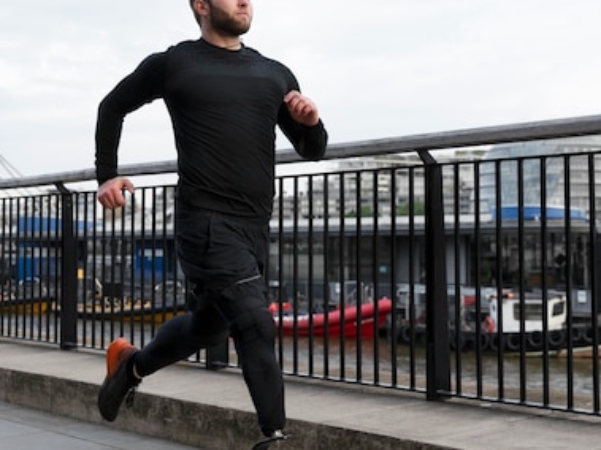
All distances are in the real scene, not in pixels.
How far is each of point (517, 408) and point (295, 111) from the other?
72.8 inches

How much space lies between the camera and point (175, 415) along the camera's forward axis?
14.5 ft

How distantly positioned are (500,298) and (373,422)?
931 mm

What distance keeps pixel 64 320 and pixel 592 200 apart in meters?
3.96

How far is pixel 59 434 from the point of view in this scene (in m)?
4.65

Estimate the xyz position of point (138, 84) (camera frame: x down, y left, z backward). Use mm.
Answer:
(-433, 499, -2945)

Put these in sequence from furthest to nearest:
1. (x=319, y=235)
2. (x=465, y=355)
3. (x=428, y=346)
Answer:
1. (x=465, y=355)
2. (x=319, y=235)
3. (x=428, y=346)

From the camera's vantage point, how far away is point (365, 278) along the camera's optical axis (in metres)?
20.6

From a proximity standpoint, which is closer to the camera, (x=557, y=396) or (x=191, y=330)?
(x=191, y=330)

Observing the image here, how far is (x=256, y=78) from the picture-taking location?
114 inches

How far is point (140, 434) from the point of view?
4.61 meters

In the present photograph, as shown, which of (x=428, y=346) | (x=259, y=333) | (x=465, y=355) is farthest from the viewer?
(x=465, y=355)

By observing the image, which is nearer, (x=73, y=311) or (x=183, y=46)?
(x=183, y=46)

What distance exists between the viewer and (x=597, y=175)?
4.03 meters

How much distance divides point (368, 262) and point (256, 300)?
1570 centimetres

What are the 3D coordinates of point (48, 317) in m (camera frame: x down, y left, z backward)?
(0.66, 1.80, -6.86)

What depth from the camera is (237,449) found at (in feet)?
13.4

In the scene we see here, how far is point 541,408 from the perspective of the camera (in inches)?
156

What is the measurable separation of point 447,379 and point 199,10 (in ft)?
7.12

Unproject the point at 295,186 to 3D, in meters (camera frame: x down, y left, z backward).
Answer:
(-0.21, 0.03, -5.10)

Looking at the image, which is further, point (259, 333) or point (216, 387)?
point (216, 387)

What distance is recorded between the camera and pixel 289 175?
16.7ft

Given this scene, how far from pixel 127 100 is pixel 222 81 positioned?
34 cm
